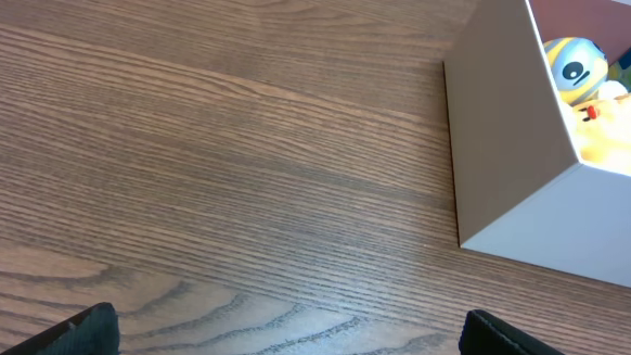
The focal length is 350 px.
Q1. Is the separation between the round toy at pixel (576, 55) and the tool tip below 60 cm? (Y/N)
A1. Y

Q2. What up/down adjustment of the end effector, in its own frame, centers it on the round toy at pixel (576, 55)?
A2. up by 5.2 cm

